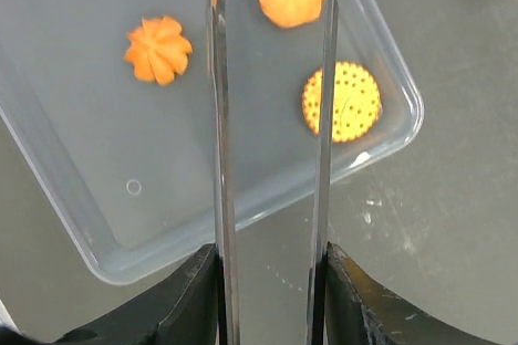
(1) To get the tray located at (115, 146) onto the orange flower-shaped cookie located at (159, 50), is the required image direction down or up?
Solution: Up
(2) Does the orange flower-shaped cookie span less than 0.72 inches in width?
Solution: Nope
